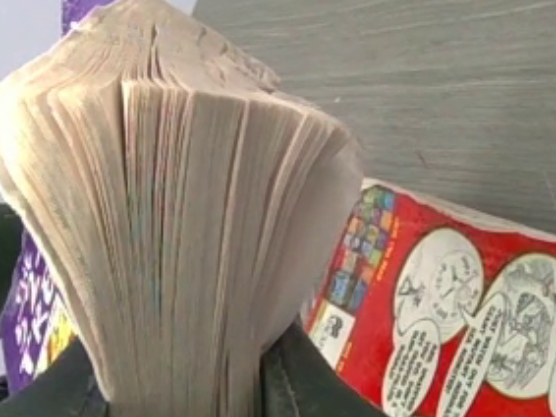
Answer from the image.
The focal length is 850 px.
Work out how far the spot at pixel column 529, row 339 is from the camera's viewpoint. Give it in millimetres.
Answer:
Approximately 270 millimetres
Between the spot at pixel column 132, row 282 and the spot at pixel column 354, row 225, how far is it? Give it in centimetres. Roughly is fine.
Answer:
Approximately 27 centimetres
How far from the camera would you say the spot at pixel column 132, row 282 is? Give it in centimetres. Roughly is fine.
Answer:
Approximately 11 centimetres
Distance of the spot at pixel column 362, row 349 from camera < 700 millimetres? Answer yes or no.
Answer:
Yes
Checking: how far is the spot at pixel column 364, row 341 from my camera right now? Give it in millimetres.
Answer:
Approximately 336 millimetres
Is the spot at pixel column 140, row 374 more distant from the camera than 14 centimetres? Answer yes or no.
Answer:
No
